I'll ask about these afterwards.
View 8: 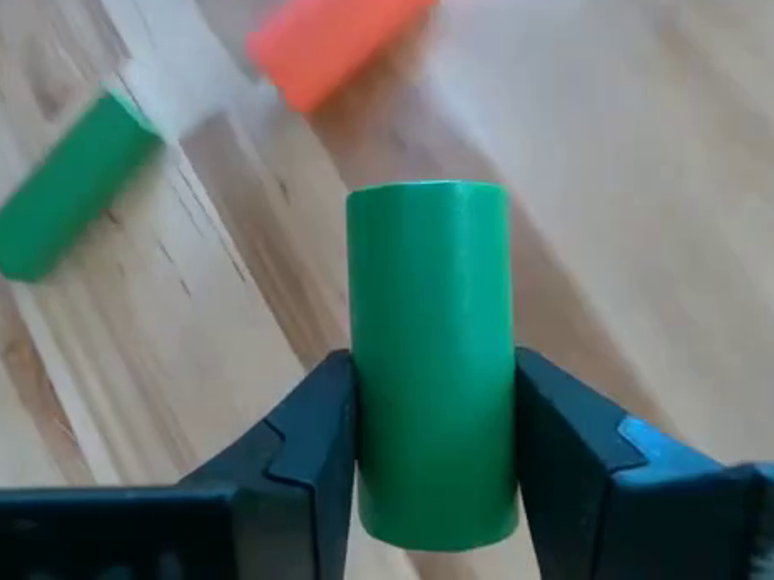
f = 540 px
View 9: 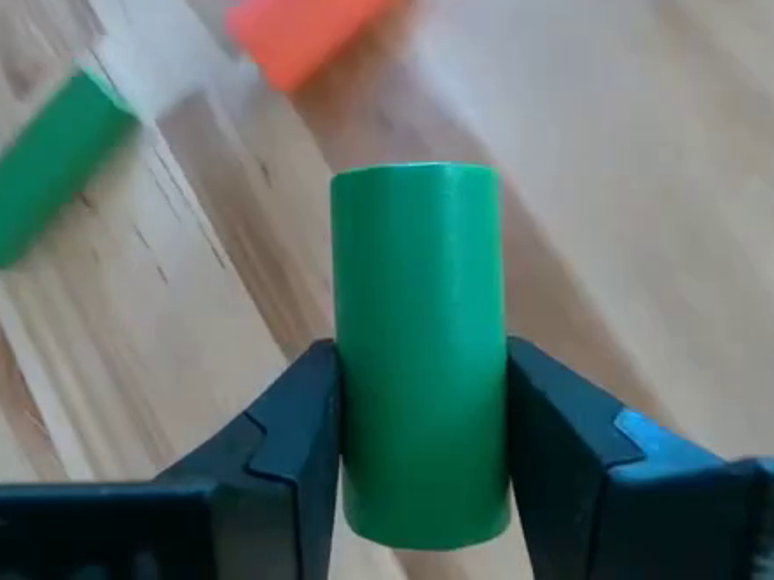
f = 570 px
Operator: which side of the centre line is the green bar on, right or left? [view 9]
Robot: left
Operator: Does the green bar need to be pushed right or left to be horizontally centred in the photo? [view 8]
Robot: right
